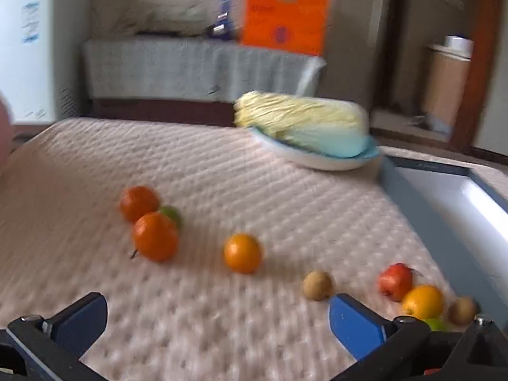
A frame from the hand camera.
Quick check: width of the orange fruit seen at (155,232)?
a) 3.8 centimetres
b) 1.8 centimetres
a
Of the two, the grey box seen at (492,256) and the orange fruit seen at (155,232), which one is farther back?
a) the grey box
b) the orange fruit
a
